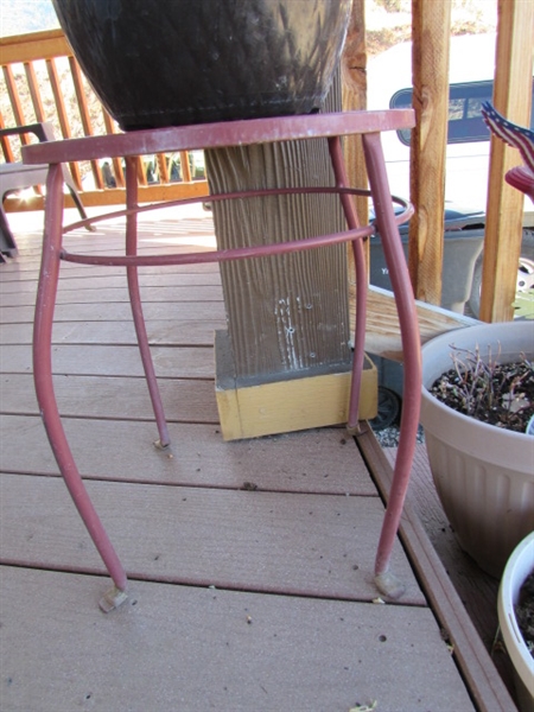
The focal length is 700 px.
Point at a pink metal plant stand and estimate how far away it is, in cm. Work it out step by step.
Location: (133, 262)
Edges: (33, 334), (411, 213)
Size in pixels = √((411 - 33)² + (334 - 213)²) = 397 px
Real size ≈ 32.0 cm
Distance = focal length · real size / size in pixels = 700 · 32.0 / 397 = 56.4 cm
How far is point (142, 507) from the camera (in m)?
0.780
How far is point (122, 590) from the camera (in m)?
0.678
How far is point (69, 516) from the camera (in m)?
0.780
